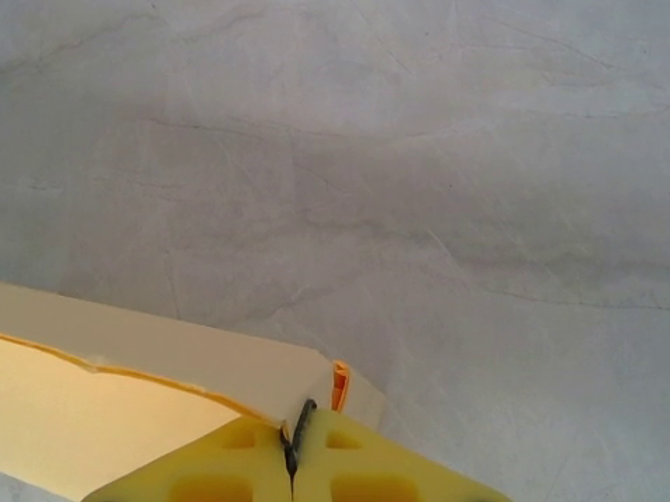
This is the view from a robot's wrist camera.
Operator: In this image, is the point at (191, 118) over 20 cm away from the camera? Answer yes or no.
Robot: yes
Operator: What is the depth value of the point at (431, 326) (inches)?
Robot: 8.4 in
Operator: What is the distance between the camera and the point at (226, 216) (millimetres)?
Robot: 237 mm
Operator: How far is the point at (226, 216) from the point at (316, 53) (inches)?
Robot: 3.4 in
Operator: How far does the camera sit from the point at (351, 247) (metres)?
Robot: 0.225 m
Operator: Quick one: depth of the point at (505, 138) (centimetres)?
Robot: 22.6 cm
